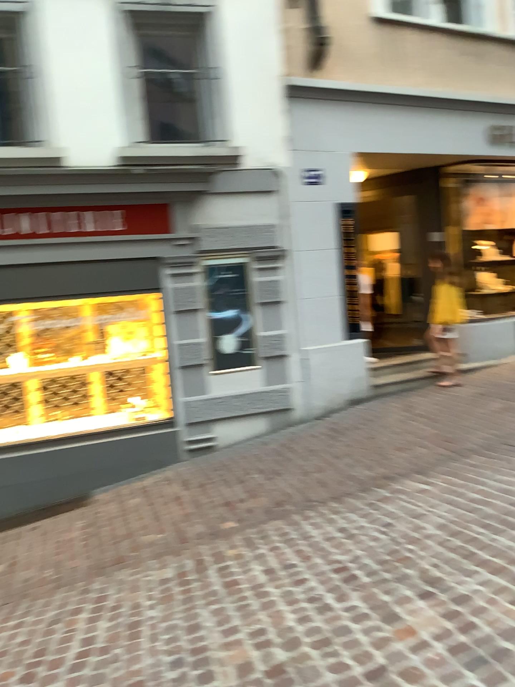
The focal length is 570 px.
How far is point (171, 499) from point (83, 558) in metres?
0.77

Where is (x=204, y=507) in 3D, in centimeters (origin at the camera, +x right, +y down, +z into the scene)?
(-38, 125, 419)

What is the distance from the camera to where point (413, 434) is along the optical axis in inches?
194

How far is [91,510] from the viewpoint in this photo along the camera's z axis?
4.46 metres

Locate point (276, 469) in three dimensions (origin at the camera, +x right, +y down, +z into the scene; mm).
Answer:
(162, 1080, 4621)

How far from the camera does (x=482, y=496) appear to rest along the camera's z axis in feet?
11.4

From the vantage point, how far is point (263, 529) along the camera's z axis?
3.72 m

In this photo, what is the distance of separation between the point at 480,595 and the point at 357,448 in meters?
2.24

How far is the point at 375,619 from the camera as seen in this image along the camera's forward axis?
2.50m

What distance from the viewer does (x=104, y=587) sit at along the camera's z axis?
3396mm

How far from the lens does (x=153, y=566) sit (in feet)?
11.6

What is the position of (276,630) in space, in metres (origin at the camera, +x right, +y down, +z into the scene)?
(0.09, 1.32, 2.56)

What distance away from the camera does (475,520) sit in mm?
3197

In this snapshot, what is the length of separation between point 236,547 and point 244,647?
1.01 m

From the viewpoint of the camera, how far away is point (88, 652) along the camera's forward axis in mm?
2729
